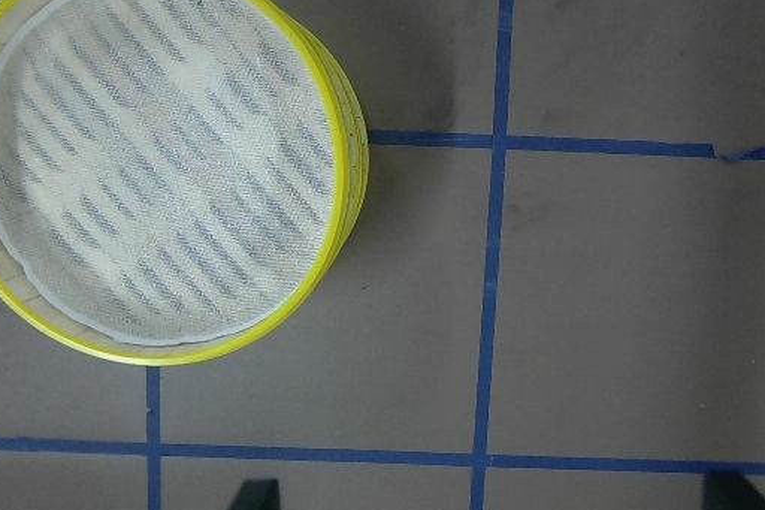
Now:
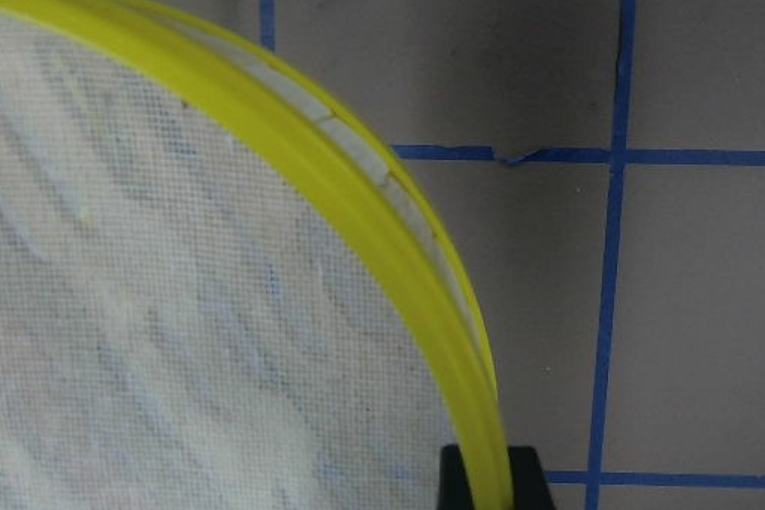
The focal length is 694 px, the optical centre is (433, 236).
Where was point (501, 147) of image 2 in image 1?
[721, 145]
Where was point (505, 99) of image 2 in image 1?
[728, 99]
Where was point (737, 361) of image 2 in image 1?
out of view
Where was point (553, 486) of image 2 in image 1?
[752, 478]
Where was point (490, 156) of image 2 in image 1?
[711, 153]
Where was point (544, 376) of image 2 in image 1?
[748, 369]
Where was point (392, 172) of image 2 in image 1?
moved
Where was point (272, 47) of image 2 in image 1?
[508, 42]
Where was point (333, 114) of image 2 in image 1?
moved
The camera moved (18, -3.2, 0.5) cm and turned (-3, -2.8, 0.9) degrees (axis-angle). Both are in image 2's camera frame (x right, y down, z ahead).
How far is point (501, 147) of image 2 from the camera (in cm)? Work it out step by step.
Same point in image 1: (721, 145)
Lens distortion: small
Corrected for the turn = (721, 145) rotated by (3, 2.8, -0.9) degrees = (762, 100)
Disparity in x = 762 - 501 = 261 px
Pixels from centre = 762 - 433 = 329 px
Depth = (focal length * move right - pixels from centre * move ahead) / disparity = (694 * 18 - 329 * 0.5) / 261 = (12492 - 164.5) / 261 = 12327.5 / 261 = 47.2 cm
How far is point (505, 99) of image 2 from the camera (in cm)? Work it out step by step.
Same point in image 1: (728, 99)
Lens distortion: small
Corrected for the turn = (728, 99) rotated by (3, 2.8, -0.9) degrees = (770, 52)
Disparity in x = 770 - 505 = 265 px
Pixels from centre = 770 - 433 = 337 px
Depth = (focal length * move right - pixels from centre * move ahead) / disparity = (694 * 18 - 337 * 0.5) / 265 = (12492 - 168.5) / 265 = 12323.5 / 265 = 46.5 cm
